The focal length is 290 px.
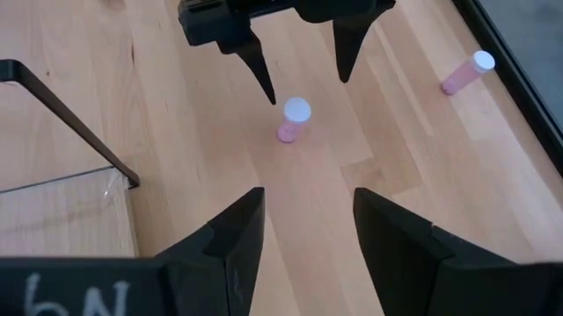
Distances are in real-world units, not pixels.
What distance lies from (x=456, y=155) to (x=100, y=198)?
0.392m

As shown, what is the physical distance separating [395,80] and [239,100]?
21.0 centimetres

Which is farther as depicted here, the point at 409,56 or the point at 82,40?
the point at 409,56

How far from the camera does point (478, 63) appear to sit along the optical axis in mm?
330

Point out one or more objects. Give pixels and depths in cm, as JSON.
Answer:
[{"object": "pink bottle", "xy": [293, 122], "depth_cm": 27.5}]

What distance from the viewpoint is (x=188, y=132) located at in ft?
1.024

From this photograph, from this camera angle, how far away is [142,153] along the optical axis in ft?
0.974

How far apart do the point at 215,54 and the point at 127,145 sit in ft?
0.491

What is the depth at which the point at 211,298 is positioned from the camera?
0.178ft

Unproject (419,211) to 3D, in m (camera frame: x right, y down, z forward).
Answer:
(0.159, 0.063, 0.322)

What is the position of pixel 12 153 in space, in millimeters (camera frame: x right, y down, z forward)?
(-261, -3, 277)

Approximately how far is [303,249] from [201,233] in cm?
23.3

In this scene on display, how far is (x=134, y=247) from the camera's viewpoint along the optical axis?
0.229 metres

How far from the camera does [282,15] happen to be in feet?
1.277

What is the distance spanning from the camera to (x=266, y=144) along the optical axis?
32.2 cm

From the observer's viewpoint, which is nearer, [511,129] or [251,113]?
[251,113]

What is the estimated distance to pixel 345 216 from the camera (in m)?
0.307

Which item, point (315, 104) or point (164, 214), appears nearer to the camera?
point (164, 214)
